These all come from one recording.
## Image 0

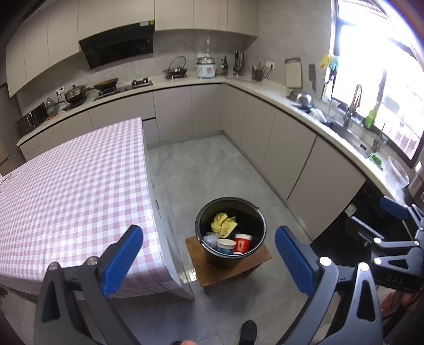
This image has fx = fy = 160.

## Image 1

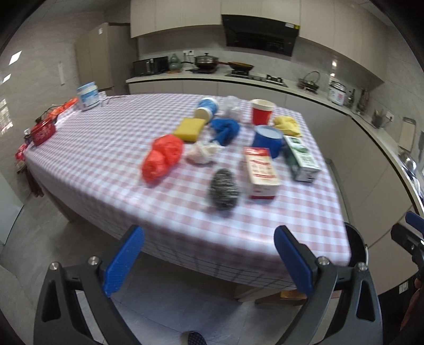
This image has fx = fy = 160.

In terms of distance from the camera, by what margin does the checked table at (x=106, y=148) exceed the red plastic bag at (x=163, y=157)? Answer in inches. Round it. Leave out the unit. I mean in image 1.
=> 4
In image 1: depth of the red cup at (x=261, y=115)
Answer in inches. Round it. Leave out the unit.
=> 17
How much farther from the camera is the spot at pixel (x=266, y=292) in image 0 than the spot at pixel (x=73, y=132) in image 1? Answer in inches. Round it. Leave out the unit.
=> 15
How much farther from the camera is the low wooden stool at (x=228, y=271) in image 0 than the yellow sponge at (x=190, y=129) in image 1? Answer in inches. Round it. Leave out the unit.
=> 9
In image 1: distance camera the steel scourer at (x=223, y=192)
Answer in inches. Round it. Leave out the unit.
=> 9
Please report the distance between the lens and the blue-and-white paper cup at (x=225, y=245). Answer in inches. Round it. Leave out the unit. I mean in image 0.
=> 22
